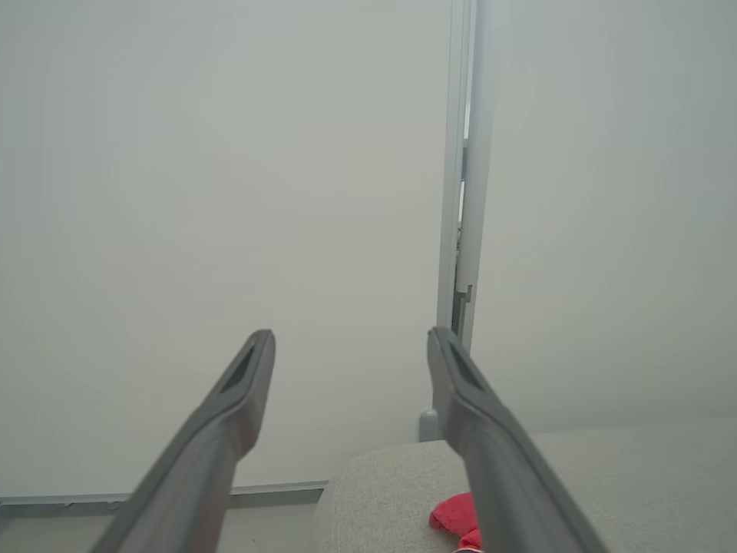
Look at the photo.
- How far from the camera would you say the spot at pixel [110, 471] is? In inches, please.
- roughly 28.8 inches
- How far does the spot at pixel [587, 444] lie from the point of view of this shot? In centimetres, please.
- roughly 48.3 centimetres
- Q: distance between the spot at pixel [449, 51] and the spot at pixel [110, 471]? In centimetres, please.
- roughly 100.2 centimetres
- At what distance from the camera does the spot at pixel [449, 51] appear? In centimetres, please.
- roughly 60.5 centimetres
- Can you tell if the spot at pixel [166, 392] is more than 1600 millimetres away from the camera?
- no
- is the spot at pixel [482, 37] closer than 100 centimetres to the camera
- yes
